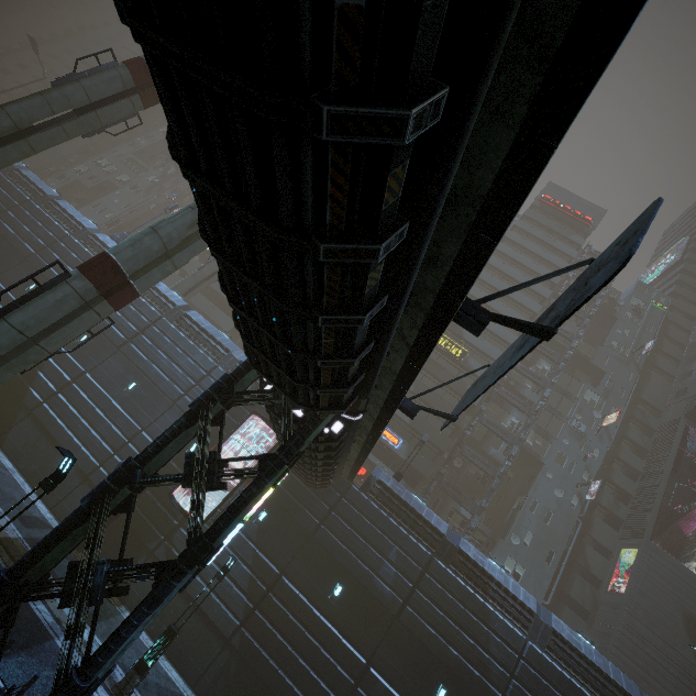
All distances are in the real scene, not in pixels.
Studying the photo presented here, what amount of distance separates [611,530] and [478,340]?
22478mm

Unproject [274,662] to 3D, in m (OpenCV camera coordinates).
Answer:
(-3.60, 15.38, 17.23)

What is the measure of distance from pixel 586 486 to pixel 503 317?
38888mm

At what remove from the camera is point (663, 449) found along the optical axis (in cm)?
3732

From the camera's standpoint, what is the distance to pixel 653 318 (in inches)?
1824

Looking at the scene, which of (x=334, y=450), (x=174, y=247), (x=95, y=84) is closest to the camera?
(x=334, y=450)

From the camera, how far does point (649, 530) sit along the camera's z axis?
32.1 meters

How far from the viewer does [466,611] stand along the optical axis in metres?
18.8

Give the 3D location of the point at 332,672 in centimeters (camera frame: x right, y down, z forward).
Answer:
(-74, 1581, 1716)

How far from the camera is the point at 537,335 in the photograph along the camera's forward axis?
231 inches

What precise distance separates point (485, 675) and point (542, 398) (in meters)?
27.1

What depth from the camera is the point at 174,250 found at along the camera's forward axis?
47.6 feet

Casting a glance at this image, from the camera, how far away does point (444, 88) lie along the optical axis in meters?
2.75

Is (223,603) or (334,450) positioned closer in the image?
(334,450)

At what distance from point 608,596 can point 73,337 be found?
44.0 metres

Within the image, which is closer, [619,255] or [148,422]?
[619,255]

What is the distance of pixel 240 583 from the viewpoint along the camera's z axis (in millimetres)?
18588

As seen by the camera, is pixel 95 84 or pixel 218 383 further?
pixel 95 84

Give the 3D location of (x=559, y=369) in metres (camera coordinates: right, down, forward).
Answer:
(23.30, 2.44, 38.77)

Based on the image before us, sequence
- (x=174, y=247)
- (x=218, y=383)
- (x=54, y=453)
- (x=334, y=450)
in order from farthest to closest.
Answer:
(x=54, y=453) > (x=174, y=247) > (x=334, y=450) > (x=218, y=383)

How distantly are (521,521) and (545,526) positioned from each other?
90.7 inches

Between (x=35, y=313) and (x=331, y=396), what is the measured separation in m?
10.5

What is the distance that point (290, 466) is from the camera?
977 cm
